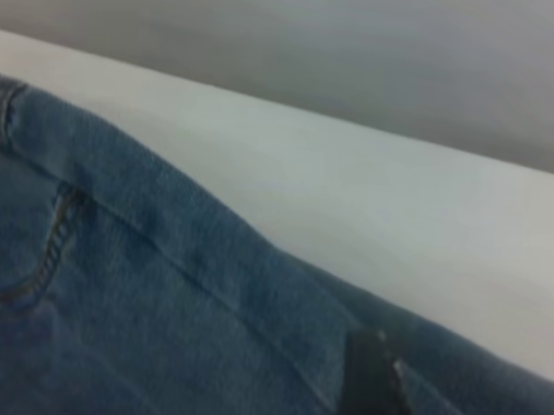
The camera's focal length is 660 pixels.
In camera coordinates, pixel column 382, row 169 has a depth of 28.9 cm.
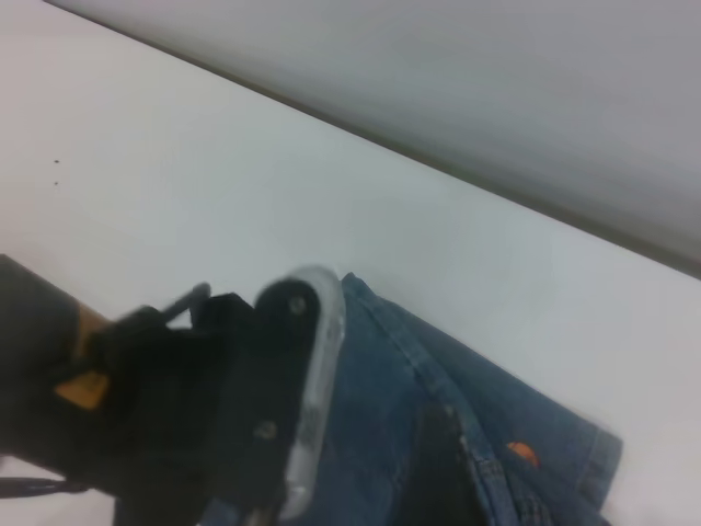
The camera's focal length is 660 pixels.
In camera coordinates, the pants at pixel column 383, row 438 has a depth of 46.8 cm.
